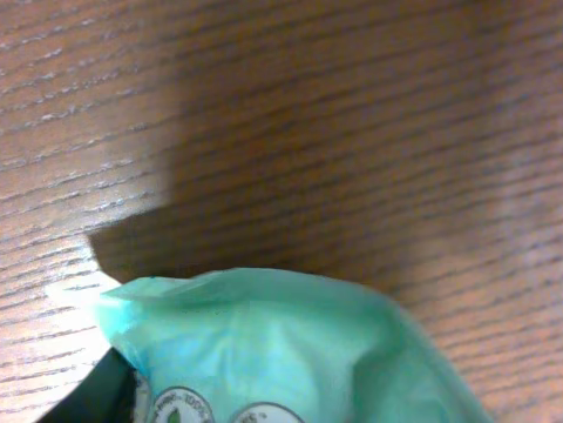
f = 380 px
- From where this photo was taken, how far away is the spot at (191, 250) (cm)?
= 9
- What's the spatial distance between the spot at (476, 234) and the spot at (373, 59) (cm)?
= 5
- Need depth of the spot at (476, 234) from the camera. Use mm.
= 93
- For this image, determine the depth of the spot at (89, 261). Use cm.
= 9
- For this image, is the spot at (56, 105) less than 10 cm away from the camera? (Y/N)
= Y.
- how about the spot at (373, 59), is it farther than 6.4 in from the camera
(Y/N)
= N.
